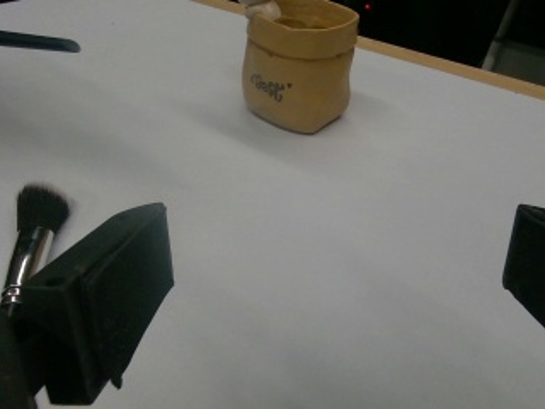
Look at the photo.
Give the 3D distance separating the spot at pixel (215,297) and the spot at pixel (373,220).
Answer: approx. 9.9 centimetres
am i right that the spot at pixel (113,125) is further from camera than the spot at pixel (215,297)
Answer: yes
Which one's nearer, the spot at pixel (373,220) or the spot at pixel (525,28)?
Answer: the spot at pixel (373,220)
how far away is the spot at pixel (96,75) from the camera in this shot
Answer: approx. 35.4 centimetres
What's the distance to the spot at pixel (482,290) from the camera position?
Answer: approx. 17.4 centimetres
Estimate, in the real 3D scene, the distance from the spot at pixel (482,290) to the spot at pixel (96,75).
Answer: approx. 35.9 centimetres
Length of the straight line joining the spot at pixel (525,28) and the spot at pixel (298,55)?
Answer: approx. 153.1 centimetres
